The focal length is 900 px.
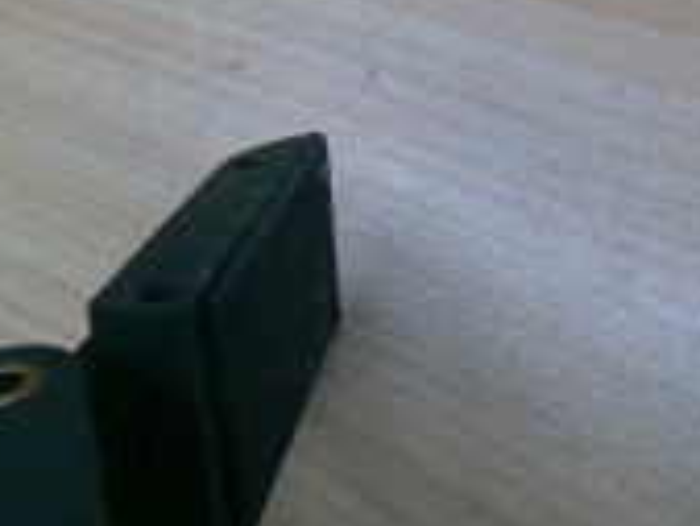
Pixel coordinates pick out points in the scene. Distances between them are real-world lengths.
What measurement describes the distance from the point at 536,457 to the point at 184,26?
76 millimetres

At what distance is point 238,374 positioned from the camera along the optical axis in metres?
0.069

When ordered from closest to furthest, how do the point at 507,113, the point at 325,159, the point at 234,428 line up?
1. the point at 234,428
2. the point at 325,159
3. the point at 507,113

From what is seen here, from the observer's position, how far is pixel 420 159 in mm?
115

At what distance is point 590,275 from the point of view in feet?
0.345

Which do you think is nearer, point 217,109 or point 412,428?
point 412,428

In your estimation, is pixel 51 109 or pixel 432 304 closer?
pixel 432 304

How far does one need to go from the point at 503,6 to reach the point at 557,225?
34mm

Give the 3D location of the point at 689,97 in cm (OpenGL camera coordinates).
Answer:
(4.4, 2.2, -11.1)

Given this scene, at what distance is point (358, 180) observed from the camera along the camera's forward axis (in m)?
0.116

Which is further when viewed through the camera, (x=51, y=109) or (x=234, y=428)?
(x=51, y=109)

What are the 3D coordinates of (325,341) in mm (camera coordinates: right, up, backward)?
(-2, -8, -102)

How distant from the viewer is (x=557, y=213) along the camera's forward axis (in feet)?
0.357

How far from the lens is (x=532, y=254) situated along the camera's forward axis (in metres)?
0.107

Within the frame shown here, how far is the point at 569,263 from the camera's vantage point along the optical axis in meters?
0.106

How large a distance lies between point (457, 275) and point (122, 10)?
63 mm

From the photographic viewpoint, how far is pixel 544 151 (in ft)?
0.368

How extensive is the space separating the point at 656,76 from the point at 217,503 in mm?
78

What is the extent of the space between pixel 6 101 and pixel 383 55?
0.165 ft

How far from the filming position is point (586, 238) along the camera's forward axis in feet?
0.351

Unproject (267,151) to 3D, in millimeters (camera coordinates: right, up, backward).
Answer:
(-8, 11, -88)

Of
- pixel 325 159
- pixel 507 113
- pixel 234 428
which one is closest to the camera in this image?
pixel 234 428

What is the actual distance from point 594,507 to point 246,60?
0.073m
